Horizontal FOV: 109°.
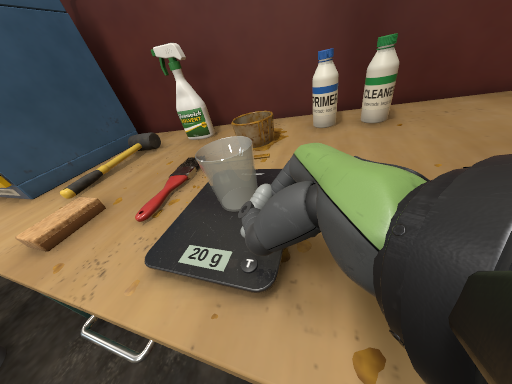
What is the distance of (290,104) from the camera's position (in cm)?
62.2

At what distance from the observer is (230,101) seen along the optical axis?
0.676 m

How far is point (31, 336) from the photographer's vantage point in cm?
104.3

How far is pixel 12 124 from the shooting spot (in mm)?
462

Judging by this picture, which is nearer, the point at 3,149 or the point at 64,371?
the point at 3,149

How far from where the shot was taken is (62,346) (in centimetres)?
96.6

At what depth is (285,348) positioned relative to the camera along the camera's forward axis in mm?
144

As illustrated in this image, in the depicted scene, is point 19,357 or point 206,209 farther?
point 19,357

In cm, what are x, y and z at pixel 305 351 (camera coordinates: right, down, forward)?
(3.8, 12.3, 14.0)

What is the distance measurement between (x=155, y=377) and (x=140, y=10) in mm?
1401

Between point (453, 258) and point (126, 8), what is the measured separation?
3.094ft

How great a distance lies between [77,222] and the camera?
335mm

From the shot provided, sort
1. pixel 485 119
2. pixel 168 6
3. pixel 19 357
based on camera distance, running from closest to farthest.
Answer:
pixel 485 119, pixel 168 6, pixel 19 357

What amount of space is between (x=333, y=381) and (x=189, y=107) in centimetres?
65.8

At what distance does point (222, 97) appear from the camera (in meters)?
0.676

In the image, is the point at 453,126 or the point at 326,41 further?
the point at 326,41

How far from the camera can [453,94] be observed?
1.602 ft

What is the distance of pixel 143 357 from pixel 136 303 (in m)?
0.129

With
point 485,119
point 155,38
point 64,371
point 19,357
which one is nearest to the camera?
point 485,119

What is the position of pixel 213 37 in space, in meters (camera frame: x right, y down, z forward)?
(-0.133, -0.483, 0.569)

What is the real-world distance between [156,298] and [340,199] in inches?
8.77

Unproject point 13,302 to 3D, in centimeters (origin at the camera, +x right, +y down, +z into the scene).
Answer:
(-168.1, 76.6, 126.2)

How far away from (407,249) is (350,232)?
1.7cm
